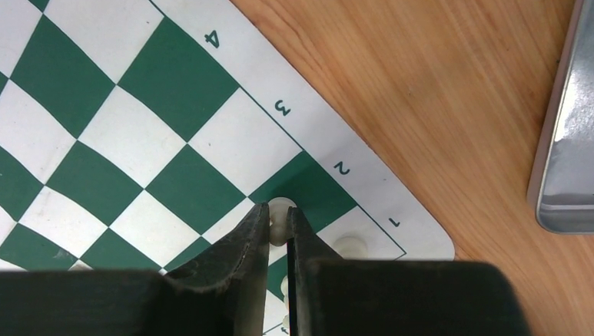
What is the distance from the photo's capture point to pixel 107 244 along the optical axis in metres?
0.181

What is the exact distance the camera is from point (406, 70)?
0.125 meters

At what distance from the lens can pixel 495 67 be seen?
0.398 ft

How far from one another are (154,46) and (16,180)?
4.38 inches

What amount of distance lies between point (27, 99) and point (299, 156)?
0.410 feet

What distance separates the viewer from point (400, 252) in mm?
164

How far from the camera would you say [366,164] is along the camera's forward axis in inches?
5.65

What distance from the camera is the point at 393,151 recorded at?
141mm

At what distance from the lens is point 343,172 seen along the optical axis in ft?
0.481

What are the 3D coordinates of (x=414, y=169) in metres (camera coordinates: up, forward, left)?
(-0.001, 0.144, -0.051)

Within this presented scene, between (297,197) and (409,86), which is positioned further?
(297,197)

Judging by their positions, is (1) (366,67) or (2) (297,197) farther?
(2) (297,197)

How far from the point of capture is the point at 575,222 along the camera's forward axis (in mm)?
138

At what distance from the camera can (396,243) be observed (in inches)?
6.35

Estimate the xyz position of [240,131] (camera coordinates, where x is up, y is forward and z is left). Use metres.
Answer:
(0.016, 0.142, 0.024)

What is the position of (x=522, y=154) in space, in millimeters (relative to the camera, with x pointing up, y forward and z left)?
(5, 136, -92)

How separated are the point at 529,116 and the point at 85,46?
17.8cm

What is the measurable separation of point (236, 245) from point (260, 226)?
0.021 metres

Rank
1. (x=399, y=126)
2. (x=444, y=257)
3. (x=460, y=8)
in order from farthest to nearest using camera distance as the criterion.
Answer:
(x=444, y=257) → (x=399, y=126) → (x=460, y=8)

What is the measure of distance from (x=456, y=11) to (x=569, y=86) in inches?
1.98

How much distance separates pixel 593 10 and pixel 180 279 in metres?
0.148

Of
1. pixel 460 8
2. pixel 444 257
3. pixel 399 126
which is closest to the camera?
pixel 460 8
